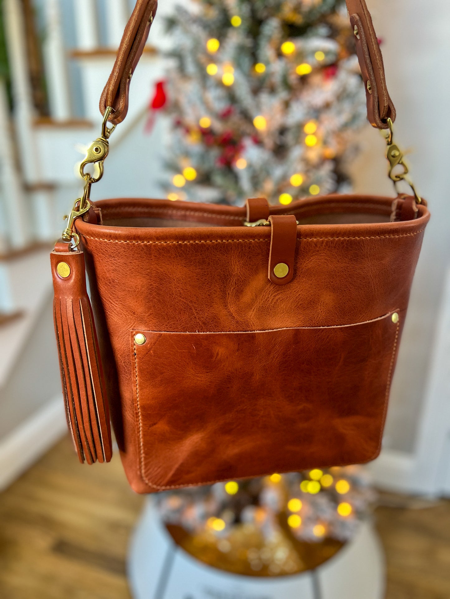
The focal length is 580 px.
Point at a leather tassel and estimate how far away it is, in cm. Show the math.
Position in the image: (79, 357)
Opposite edges: (61, 241), (93, 462)
Size in the image = √((93 - 61)² + (462 - 241)²) = 223 px
Real size ≈ 18.6 cm
Depth = focal length × real size / size in the image = 580 × 18.6 / 223 = 48.4 cm
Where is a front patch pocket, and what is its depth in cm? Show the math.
Position in the image: (261, 401)
Opposite edges: (137, 418), (390, 379)
Size in the image = √((390 - 137)² + (418 - 379)²) = 256 px
Real size ≈ 22.7 cm
Depth = focal length × real size / size in the image = 580 × 22.7 / 256 = 51.4 cm
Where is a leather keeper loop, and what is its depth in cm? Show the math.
Position in the image: (282, 248)
Opposite edges: (280, 284), (284, 214)
Size in the image = √((284 - 280)² + (284 - 214)²) = 70 px
Real size ≈ 5.5 cm
Depth = focal length × real size / size in the image = 580 × 5.5 / 70 = 45.6 cm
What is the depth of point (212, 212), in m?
0.534
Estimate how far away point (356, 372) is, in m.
0.517
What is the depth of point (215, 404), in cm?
50.1
